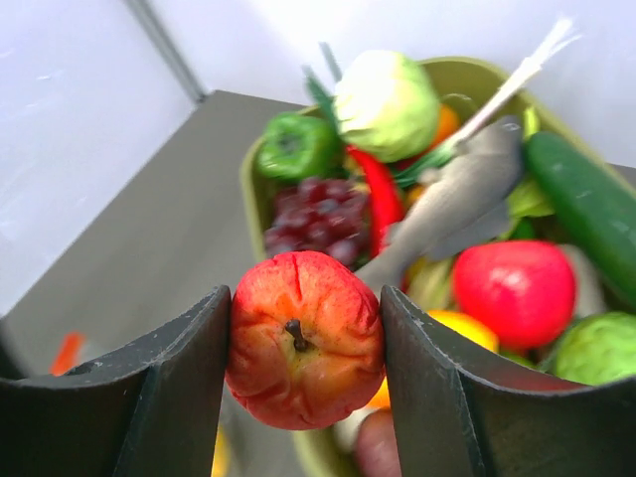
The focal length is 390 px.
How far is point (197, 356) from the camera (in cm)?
9.4
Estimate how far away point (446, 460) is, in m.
0.08
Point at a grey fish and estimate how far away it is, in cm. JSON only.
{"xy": [460, 213], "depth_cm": 28.6}
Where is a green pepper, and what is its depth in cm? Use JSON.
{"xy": [301, 148], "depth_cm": 37.5}
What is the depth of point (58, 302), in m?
0.62
